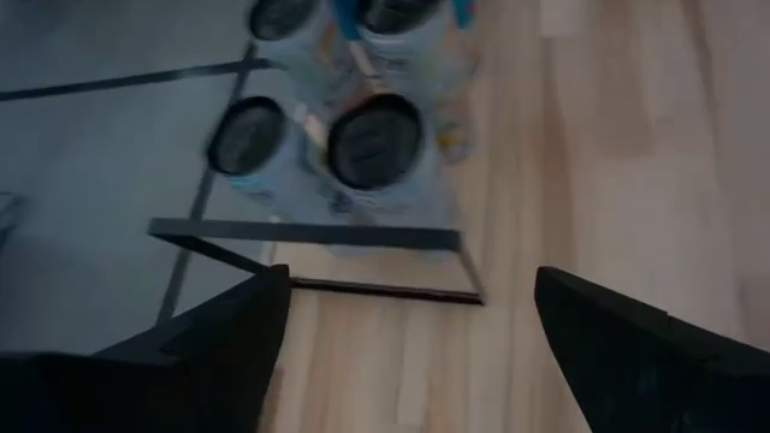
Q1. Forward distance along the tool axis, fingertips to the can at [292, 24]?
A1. roughly 181mm

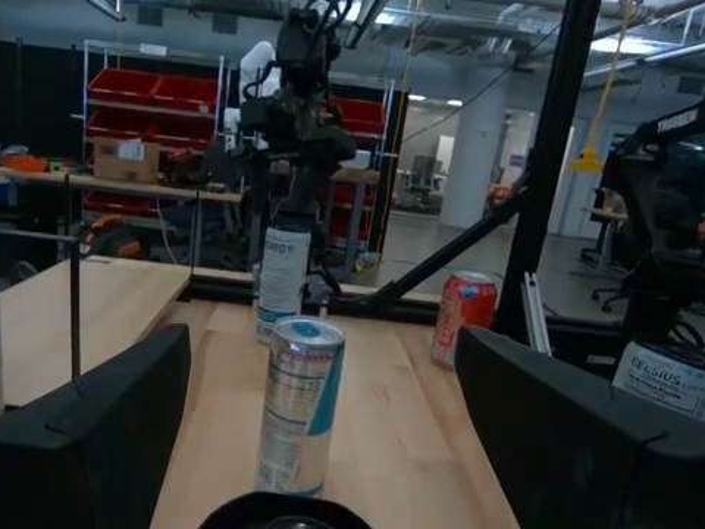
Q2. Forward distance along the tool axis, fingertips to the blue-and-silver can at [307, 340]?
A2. roughly 187mm

